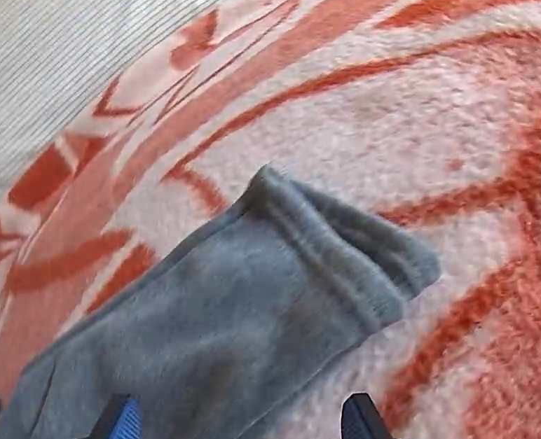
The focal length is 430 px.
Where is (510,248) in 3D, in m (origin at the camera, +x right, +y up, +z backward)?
(0.089, -0.007, -0.143)

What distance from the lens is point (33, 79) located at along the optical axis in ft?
1.929

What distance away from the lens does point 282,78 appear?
1.161 ft

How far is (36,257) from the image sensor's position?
0.472m

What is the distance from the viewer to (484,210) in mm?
159

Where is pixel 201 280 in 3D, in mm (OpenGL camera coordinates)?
(-32, -28, -199)

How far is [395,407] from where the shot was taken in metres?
0.132

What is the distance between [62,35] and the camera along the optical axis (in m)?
0.583

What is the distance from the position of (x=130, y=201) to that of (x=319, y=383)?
286 millimetres

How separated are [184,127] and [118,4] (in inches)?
13.72

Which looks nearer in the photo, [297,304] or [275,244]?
[297,304]

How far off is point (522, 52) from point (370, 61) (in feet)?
0.381

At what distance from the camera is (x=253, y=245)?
0.197m

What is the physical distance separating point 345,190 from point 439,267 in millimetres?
82

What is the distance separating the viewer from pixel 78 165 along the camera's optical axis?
63.7cm

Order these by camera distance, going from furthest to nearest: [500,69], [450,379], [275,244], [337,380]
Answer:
[500,69] > [275,244] > [337,380] > [450,379]

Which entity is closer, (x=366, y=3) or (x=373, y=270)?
(x=373, y=270)

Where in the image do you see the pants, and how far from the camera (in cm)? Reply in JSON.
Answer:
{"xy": [216, 346], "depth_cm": 16.7}
